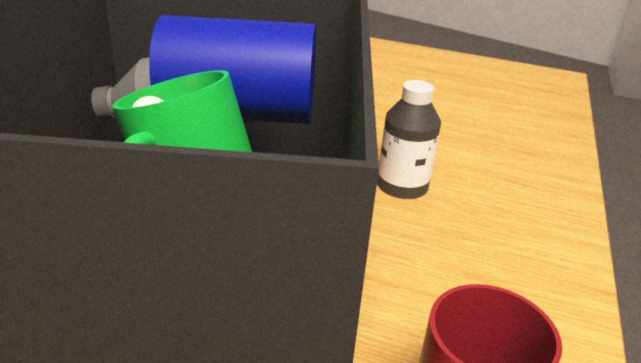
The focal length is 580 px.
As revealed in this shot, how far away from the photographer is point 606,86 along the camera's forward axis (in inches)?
98.61

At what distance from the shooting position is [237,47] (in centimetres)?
39.5

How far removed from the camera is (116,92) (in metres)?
0.514

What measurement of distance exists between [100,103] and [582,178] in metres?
0.524

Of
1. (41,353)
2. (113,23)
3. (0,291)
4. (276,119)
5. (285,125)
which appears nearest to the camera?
(0,291)

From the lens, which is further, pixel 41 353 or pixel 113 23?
pixel 113 23

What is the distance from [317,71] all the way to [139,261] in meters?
0.384

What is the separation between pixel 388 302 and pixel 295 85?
0.653 ft

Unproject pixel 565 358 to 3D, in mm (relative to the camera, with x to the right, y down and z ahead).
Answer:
(186, 134, 440)

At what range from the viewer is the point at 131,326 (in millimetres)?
290

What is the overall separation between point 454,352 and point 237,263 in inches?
7.33

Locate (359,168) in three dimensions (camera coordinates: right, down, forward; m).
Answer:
(0.016, -0.005, 0.233)

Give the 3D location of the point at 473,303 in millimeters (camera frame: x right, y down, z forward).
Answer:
(94, 75, 356)

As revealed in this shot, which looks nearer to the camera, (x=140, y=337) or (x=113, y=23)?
(x=140, y=337)

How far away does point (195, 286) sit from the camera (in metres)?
0.273

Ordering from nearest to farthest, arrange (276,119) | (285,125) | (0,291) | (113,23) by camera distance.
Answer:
1. (0,291)
2. (276,119)
3. (113,23)
4. (285,125)

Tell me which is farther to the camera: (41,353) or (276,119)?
(276,119)

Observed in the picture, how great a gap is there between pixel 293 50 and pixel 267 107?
1.73 inches

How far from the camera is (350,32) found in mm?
585

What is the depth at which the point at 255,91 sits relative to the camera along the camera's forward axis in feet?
1.309

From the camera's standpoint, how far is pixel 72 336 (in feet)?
0.972

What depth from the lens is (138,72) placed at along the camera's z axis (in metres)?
0.499

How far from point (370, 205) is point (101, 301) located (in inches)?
5.58
